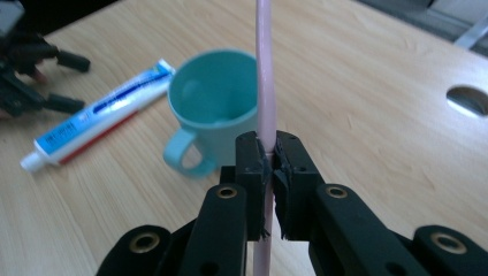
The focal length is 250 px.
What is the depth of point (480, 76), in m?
0.316
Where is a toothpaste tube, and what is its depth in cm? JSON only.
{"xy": [63, 142], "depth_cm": 27.9}
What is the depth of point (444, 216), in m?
0.234
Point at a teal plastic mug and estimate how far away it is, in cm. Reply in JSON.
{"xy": [212, 91], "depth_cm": 26.4}
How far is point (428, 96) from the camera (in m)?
0.307
